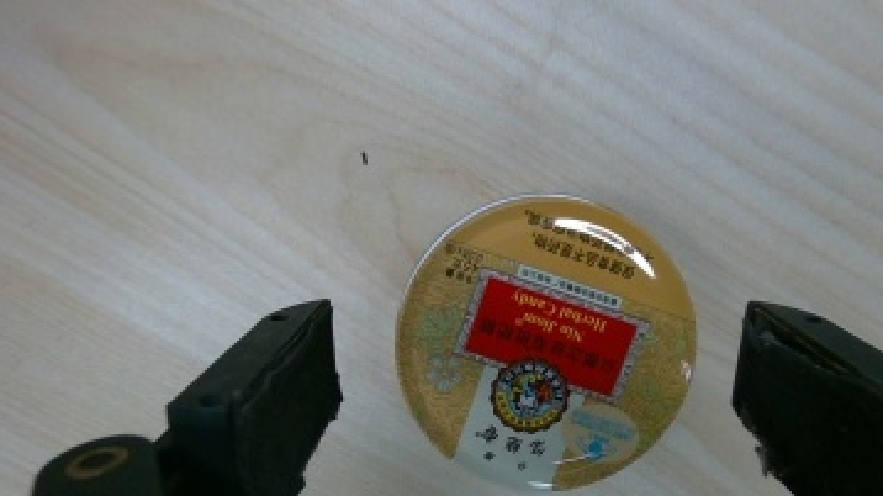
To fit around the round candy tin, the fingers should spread 7 centimetres.
